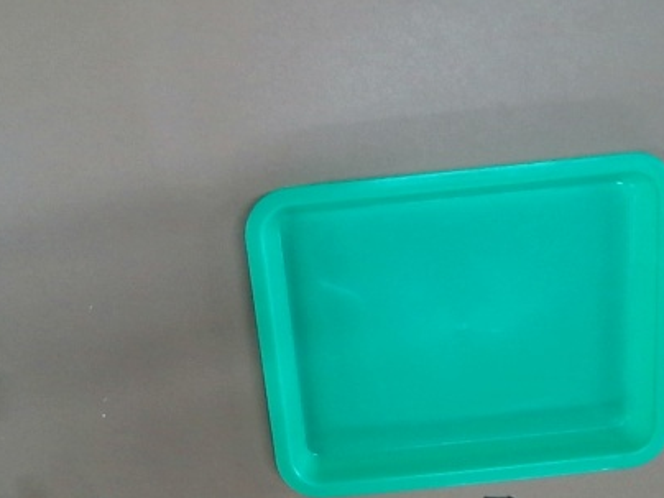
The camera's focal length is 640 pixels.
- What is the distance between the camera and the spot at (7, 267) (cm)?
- 52.0 centimetres
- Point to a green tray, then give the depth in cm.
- (465, 327), 52.9 centimetres
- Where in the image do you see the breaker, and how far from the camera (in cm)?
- I don't see the breaker anywhere in the frame.
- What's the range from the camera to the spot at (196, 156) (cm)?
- 50.4 centimetres
